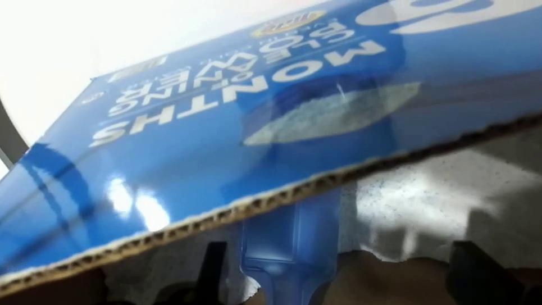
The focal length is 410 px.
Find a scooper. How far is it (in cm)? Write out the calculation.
Pixel: (289, 253)
Edge pixels: (241, 263), (335, 268)
Span in pixels = √((335 - 241)² + (268 - 263)²) = 94 px
Actual span ≈ 5.8 cm
Distance = focal length · actual span / span in pixels = 410 · 5.8 / 94 = 25.3 cm
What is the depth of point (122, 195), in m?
0.115
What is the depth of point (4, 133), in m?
0.313
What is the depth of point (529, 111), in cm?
8.8
